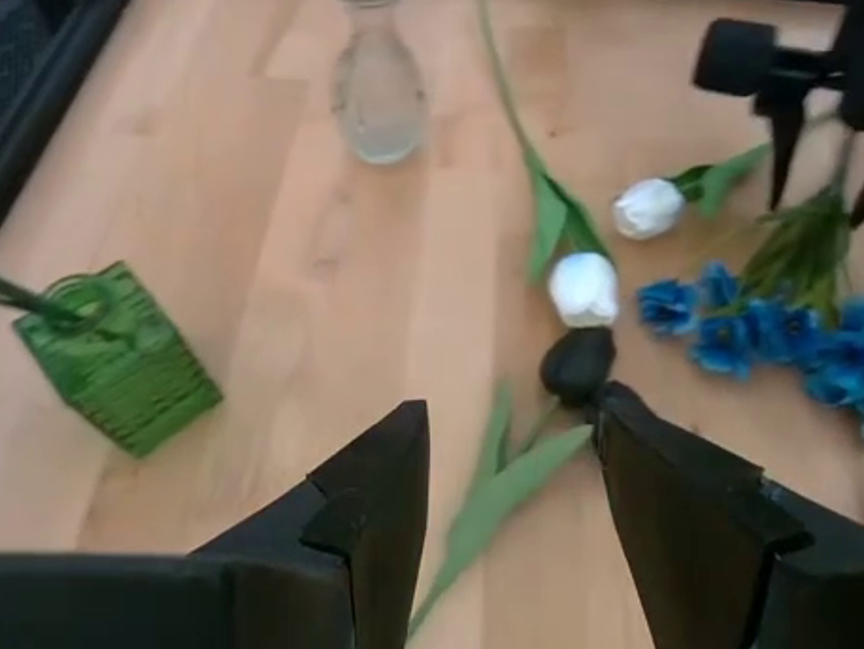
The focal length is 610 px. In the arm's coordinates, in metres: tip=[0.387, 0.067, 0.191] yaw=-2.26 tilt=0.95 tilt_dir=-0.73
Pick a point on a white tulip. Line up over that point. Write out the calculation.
White tulip: at (580, 280)
Going straight down, the gripper lands at: (467, 622)
Offset right in the picture ≈ 0.060 m
Offset up in the picture ≈ 0.163 m
Picture right, in the arm's axes = (cos(yaw), sin(yaw)) = (cos(-2.26), sin(-2.26)) = (-0.636, -0.772)
Picture up, in the arm's axes = (-sin(yaw), cos(yaw)) = (0.772, -0.636)
Move = offset right × picture right + offset up × picture up = 0.060 × (-0.636, -0.772) + 0.163 × (0.772, -0.636) = (0.088, -0.150) m
Target = tip + move = (0.387, 0.067) + (0.088, -0.150) = (0.475, -0.083) m
Length of the move = √(0.088² + (-0.150)²) = 0.174 m
Lined up already (within 0.02 m)? 0.174 ≥ 0.02, so no
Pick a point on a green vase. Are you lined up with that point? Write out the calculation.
Green vase: at (123, 370)
Going straight down, the gripper lands at: (467, 622)
Offset right in the picture ≈ -0.145 m
Offset up in the picture ≈ 0.084 m
Picture right, in the arm's axes = (cos(yaw), sin(yaw)) = (cos(-2.26), sin(-2.26)) = (-0.636, -0.772)
Picture up, in the arm's axes = (-sin(yaw), cos(yaw)) = (0.772, -0.636)
Move = offset right × picture right + offset up × picture up = -0.145 × (-0.636, -0.772) + 0.084 × (0.772, -0.636) = (0.157, 0.059) m
Target = tip + move = (0.387, 0.067) + (0.157, 0.059) = (0.544, 0.126) m
Length of the move = √(0.157² + 0.059²) = 0.168 m
Lined up (within 0.02 m)? 0.168 ≥ 0.02, so no
